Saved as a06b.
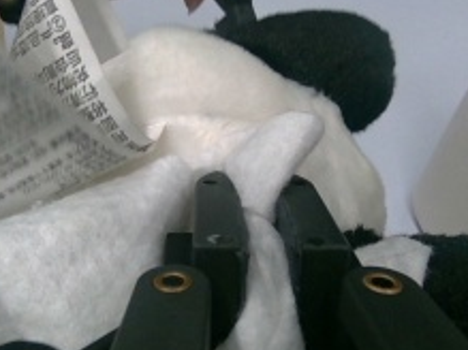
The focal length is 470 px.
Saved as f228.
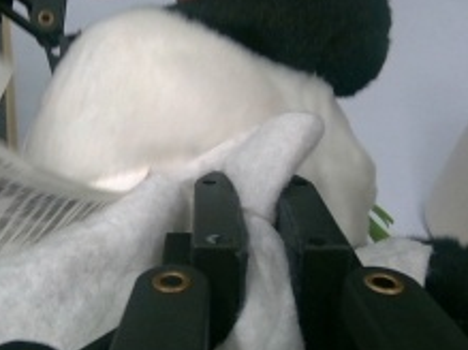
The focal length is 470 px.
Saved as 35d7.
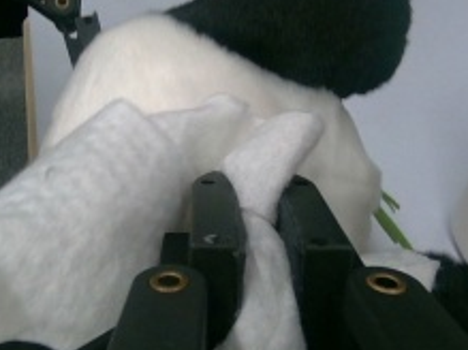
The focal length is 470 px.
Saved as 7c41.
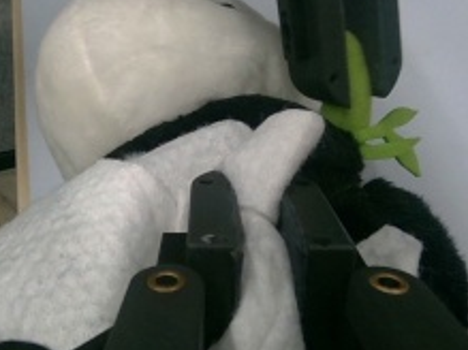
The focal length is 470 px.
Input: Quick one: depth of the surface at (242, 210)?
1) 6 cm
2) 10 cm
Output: 2) 10 cm
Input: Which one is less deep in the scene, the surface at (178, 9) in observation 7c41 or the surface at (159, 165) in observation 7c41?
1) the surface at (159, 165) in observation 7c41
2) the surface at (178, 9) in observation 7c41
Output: 1) the surface at (159, 165) in observation 7c41
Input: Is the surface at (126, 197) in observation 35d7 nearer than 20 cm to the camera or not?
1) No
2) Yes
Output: 2) Yes
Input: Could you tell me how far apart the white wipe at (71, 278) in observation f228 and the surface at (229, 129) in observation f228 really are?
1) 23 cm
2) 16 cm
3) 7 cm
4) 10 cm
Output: 3) 7 cm
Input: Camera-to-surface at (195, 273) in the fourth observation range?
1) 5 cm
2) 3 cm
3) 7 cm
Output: 3) 7 cm
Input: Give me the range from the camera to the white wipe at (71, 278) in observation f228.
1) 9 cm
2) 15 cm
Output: 1) 9 cm
